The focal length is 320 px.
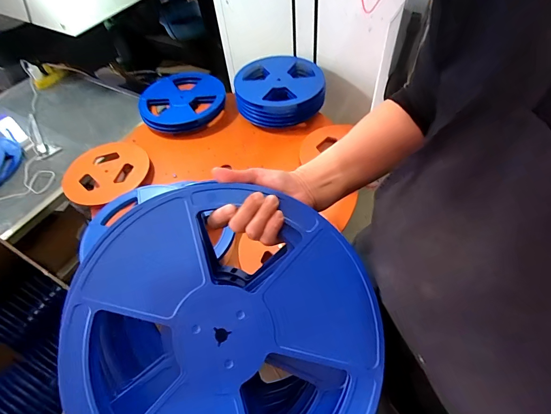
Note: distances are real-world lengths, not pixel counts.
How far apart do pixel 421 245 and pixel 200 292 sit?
0.22 meters

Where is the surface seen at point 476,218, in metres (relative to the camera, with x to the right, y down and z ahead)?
(0.125, 0.007, 0.200)

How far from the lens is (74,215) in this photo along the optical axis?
4.222ft

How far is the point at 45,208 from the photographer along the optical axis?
107.6 cm

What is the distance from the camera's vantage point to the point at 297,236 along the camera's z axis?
364 millimetres

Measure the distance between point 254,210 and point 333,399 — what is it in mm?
215

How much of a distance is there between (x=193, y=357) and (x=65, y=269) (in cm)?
122.6

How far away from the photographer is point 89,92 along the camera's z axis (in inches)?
55.39

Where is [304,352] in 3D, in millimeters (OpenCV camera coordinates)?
(31, 150, 335)

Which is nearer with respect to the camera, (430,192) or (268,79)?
(430,192)

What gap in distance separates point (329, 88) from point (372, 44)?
21.4 cm

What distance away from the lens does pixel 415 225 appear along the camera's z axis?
9.57 inches

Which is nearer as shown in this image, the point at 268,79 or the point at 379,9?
the point at 379,9

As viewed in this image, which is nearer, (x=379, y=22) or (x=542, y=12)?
(x=542, y=12)

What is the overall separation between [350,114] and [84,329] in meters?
1.16

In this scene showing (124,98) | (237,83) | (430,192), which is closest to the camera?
(430,192)

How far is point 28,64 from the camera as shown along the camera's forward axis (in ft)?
4.58

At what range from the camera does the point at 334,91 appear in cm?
125.1

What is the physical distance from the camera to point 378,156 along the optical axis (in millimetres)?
394

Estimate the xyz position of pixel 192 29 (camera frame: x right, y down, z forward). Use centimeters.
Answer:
(-52.6, -112.5, 204.5)

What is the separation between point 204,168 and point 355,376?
884 mm

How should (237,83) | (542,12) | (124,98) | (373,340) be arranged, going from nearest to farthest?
(542,12)
(373,340)
(237,83)
(124,98)

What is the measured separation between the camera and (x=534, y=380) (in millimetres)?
187
